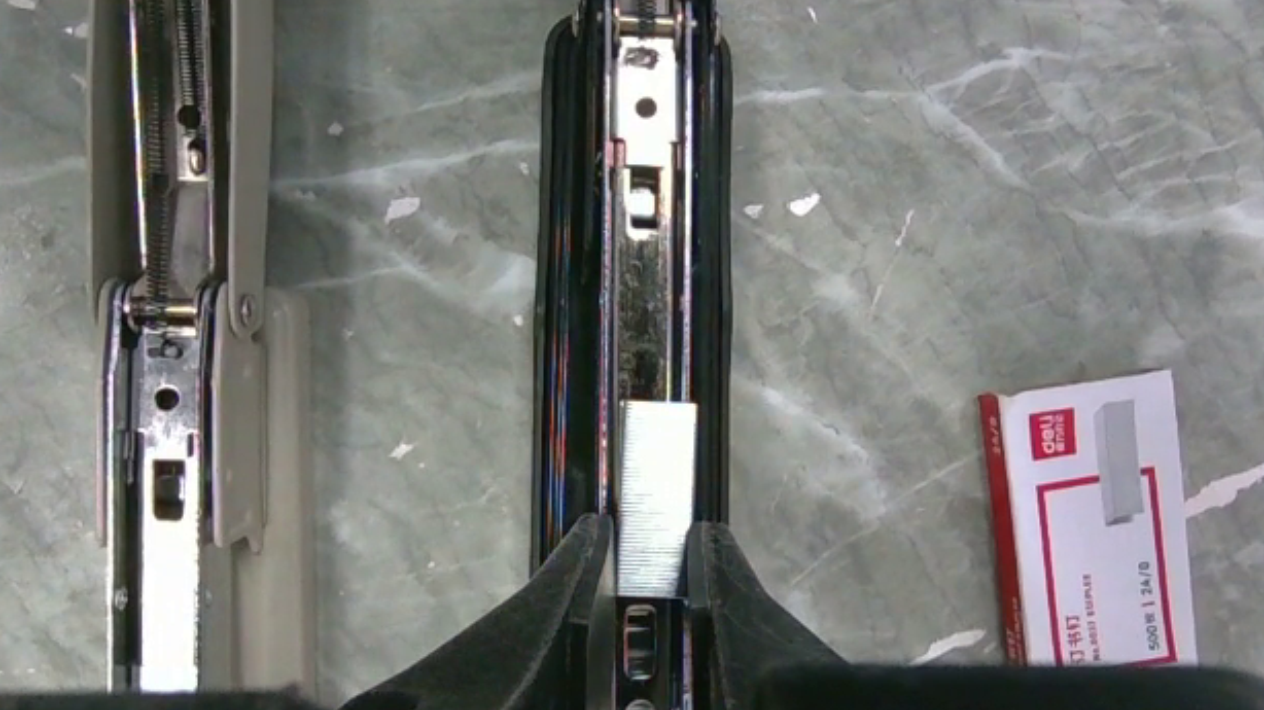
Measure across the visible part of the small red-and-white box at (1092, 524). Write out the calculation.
Physical span: about 4.0 cm
Endpoints: (995, 534), (1184, 515)
Span in pixels = sqrt((1184 - 995)^2 + (534 - 515)^2) = 190 px
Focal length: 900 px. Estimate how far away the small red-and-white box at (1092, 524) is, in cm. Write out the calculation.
Distance from the camera = focal length * physical span / span in pixels = 900 * 4.0 / 190 = 18.9 cm
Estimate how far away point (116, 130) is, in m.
0.150
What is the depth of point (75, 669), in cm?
17.8
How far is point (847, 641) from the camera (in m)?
0.195
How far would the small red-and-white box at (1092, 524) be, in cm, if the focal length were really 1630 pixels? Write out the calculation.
Distance from the camera = focal length * physical span / span in pixels = 1630 * 4.0 / 190 = 34.3 cm
